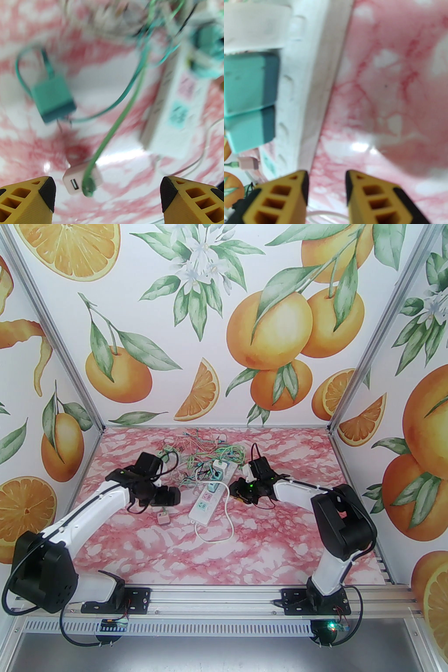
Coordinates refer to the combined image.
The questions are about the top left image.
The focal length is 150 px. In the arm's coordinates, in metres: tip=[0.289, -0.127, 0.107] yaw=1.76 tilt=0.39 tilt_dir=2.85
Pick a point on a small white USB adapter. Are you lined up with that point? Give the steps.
Small white USB adapter: pixel (74, 181)
Spot straight below the gripper: (84, 137)
Offset right in the image ≈ -0.018 m
Offset up in the image ≈ -0.030 m
Image right, in the arm's axes = (cos(yaw), sin(yaw)) = (cos(1.76), sin(1.76)) = (-0.188, 0.982)
Image up, in the arm's axes = (-sin(yaw), cos(yaw)) = (-0.982, -0.188)
Move = offset right × image right + offset up × image up = -0.018 × (-0.188, 0.982) + (-0.030) × (-0.982, -0.188) = (0.033, -0.012) m
Target = tip + move = (0.289, -0.127) + (0.033, -0.012) = (0.322, -0.139) m
Length of the move = √(0.033² + (-0.012)²) = 0.035 m
Lined up (within 0.02 m)? 0.035 ≥ 0.02, so no
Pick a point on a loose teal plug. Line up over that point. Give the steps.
Loose teal plug: pixel (53, 98)
Spot straight below the gripper: (84, 137)
Offset right in the image ≈ -0.035 m
Offset up in the image ≈ 0.052 m
Image right, in the arm's axes = (cos(yaw), sin(yaw)) = (cos(1.76), sin(1.76)) = (-0.188, 0.982)
Image up, in the arm's axes = (-sin(yaw), cos(yaw)) = (-0.982, -0.188)
Move = offset right × image right + offset up × image up = -0.035 × (-0.188, 0.982) + 0.052 × (-0.982, -0.188) = (-0.044, -0.044) m
Target = tip + move = (0.289, -0.127) + (-0.044, -0.044) = (0.245, -0.171) m
Length of the move = √((-0.044)² + (-0.044)²) = 0.062 m
Lined up before the move (within 0.02 m)? 0.062 ≥ 0.02, so no
